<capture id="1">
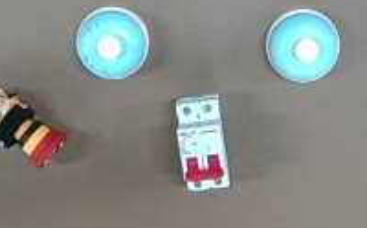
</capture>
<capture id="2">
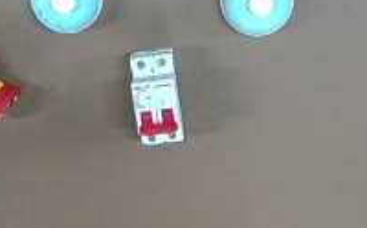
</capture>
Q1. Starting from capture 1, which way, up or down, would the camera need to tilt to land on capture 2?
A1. Down

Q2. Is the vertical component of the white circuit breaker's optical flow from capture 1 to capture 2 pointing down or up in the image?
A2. Up

